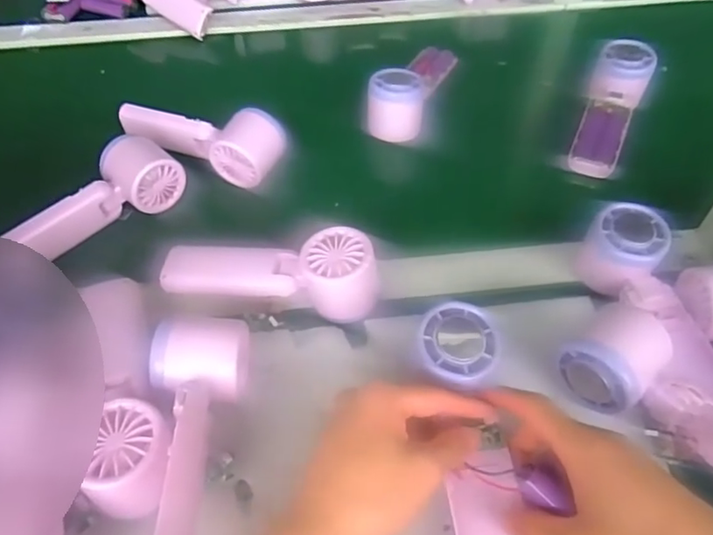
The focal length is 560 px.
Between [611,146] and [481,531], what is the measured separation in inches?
15.15

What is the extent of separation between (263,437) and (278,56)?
58.2 centimetres

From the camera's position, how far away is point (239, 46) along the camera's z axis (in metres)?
0.766

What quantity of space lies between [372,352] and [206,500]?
0.478 feet

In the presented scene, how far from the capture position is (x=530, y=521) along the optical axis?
29.7 centimetres

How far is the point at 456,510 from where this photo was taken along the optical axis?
0.324 metres

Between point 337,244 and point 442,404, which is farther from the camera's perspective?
point 337,244

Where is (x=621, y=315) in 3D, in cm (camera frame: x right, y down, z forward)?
(17.5, 3.2, 36.5)

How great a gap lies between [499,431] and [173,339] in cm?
20.9

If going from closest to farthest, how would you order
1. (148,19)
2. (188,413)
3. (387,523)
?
(387,523), (188,413), (148,19)

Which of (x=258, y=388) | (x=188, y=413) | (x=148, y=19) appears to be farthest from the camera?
(x=148, y=19)

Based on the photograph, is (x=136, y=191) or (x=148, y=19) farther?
(x=148, y=19)

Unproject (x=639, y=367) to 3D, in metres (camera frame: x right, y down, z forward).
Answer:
(0.179, 0.064, 0.350)

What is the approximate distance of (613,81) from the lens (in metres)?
0.559

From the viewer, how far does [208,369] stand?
1.152 feet

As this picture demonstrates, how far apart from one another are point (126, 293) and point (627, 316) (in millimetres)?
351

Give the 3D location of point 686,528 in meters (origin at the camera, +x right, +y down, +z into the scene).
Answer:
(0.152, 0.120, 0.253)

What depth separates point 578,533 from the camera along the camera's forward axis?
279 mm

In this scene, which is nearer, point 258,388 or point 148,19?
point 258,388

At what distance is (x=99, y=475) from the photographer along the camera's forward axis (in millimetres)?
300

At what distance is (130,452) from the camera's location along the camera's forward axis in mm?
311

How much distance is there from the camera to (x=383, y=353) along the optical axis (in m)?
0.403

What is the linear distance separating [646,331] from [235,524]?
284 mm
